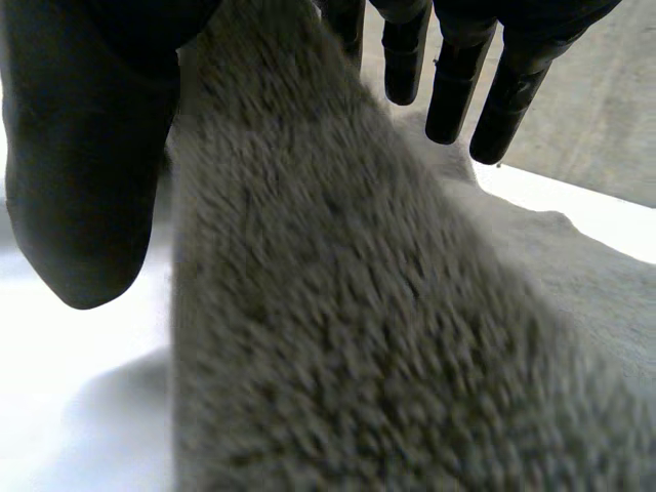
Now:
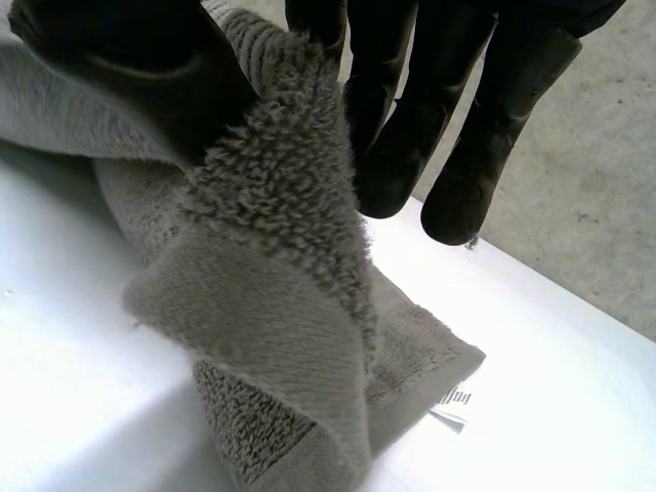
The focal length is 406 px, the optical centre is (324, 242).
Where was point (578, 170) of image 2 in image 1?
out of view
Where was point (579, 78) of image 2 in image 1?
out of view
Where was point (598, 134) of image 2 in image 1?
out of view
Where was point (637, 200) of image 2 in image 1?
out of view
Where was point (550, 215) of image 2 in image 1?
out of view
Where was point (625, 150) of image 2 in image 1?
out of view
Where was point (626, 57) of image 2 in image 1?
out of view
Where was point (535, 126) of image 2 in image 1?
out of view
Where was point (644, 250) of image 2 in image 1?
out of view
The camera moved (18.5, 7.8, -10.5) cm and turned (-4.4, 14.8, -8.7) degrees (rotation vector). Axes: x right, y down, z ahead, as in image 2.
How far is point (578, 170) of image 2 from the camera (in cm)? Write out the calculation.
In image 1: out of view, so can't triangulate
Depth ~ 59.2 cm
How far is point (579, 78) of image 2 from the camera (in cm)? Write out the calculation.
In image 1: out of view, so can't triangulate
Depth ~ 56.8 cm
